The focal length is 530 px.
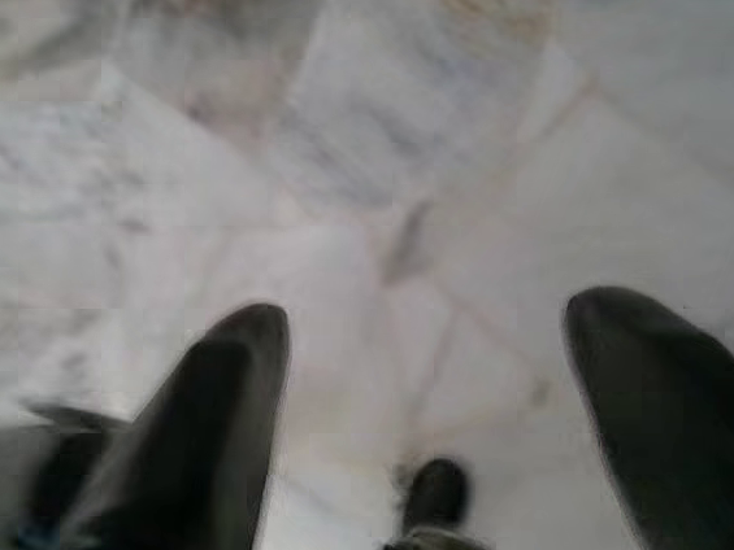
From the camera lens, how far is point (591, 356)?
93 millimetres

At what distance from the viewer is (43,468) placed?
290mm

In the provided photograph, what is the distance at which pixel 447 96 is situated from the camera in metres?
0.698

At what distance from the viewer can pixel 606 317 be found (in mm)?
90

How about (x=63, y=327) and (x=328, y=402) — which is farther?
(x=63, y=327)

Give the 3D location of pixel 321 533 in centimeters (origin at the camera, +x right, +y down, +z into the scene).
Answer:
(-5.7, 32.0, 64.3)

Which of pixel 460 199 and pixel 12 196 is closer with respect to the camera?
pixel 460 199

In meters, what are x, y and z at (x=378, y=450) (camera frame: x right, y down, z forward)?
(0.013, 0.217, 0.645)

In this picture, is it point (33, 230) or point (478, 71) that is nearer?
point (478, 71)

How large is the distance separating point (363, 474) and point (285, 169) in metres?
0.418

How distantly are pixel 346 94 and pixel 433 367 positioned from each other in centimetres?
39.0

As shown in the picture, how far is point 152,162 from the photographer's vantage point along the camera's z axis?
0.796 meters

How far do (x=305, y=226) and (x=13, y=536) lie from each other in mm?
502

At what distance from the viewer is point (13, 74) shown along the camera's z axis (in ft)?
2.823

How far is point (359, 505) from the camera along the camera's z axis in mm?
639

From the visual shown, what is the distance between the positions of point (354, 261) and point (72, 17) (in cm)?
64.0

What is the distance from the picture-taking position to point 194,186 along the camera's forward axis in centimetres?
77.3

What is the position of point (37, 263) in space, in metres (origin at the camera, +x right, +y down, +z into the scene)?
(-0.519, -0.017, 0.809)

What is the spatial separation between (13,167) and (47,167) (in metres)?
0.065

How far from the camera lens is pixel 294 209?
0.722 meters
